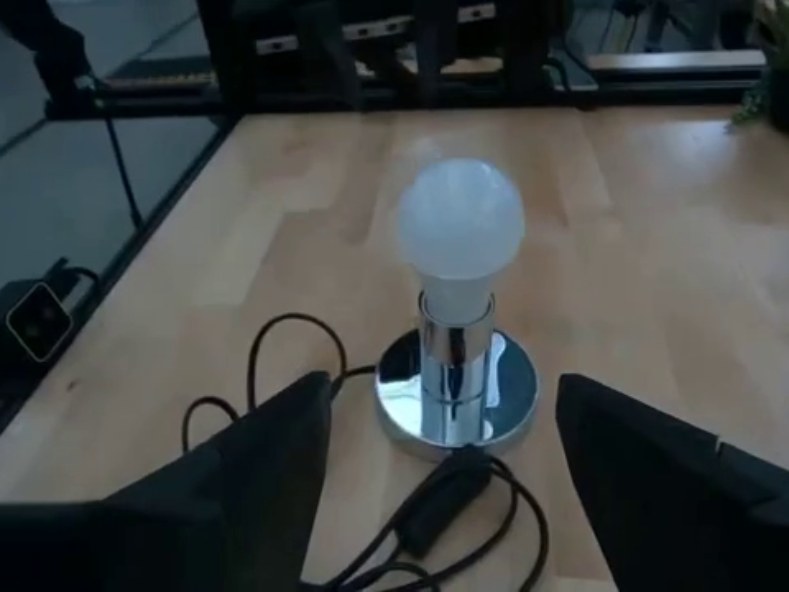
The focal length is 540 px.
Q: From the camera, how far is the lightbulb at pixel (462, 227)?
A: Around 22.6 cm.
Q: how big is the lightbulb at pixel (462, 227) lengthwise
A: Around 7.8 cm.
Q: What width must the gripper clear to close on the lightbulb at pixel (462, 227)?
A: Around 5.3 cm.
